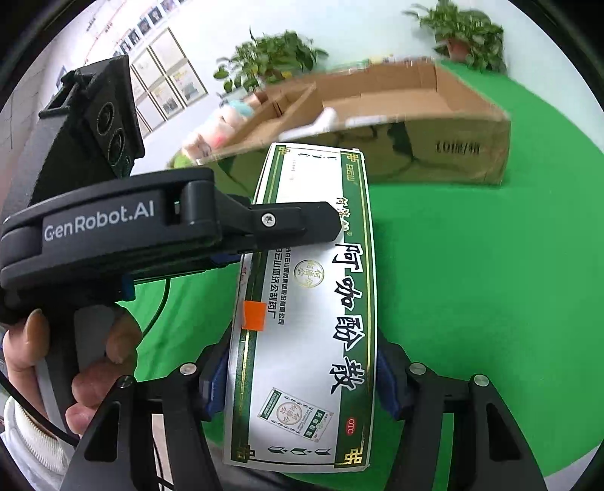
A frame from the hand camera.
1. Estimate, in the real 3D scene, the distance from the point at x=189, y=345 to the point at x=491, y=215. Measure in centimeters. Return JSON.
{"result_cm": 33.0}
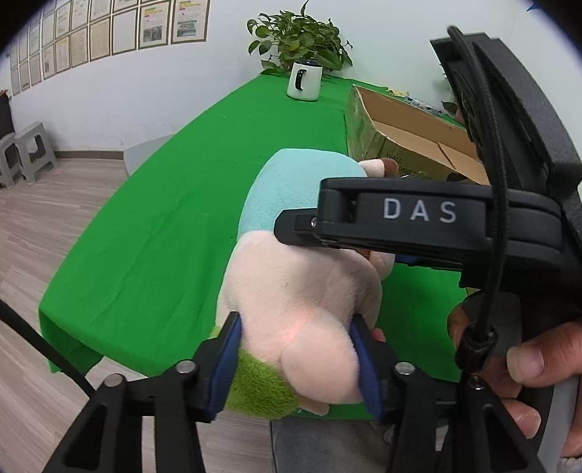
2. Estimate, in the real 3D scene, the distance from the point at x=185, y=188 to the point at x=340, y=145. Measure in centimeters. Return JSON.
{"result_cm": 27.5}
